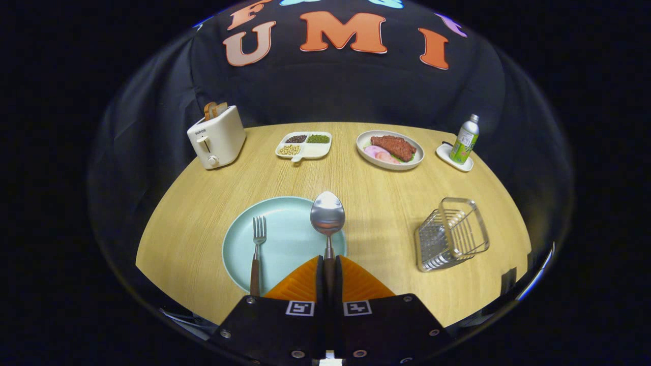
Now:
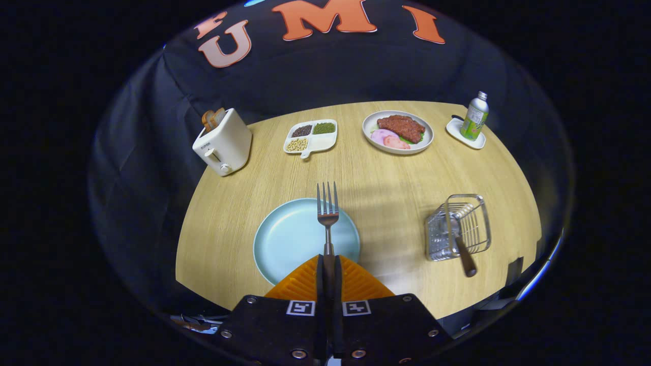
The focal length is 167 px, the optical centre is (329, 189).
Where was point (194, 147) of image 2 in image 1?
[189, 132]
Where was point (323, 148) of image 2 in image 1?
[315, 155]
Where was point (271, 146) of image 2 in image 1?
[263, 148]
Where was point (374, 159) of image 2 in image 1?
[365, 171]
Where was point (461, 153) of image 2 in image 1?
[449, 174]
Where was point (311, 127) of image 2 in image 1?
[306, 137]
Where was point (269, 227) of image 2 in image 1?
[245, 224]
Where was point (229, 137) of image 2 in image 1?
[225, 130]
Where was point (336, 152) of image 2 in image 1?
[328, 161]
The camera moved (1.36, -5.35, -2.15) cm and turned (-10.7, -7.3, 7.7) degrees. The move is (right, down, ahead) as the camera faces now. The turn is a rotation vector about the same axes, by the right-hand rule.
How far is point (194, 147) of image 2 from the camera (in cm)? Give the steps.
In image 1: (189, 132)
Lens distortion: too large to triangulate
Estimated depth ≈ 33.9 cm
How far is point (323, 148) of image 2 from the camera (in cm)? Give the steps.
In image 1: (315, 155)
Lens distortion: too large to triangulate
Estimated depth ≈ 43.0 cm
